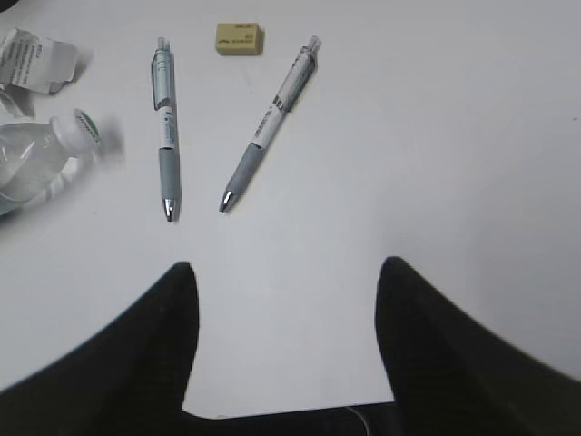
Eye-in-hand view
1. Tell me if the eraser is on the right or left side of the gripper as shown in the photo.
Left.
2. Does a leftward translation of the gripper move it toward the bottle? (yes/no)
Yes.
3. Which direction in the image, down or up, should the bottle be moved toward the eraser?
Up.
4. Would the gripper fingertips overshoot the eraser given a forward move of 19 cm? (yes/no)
No.
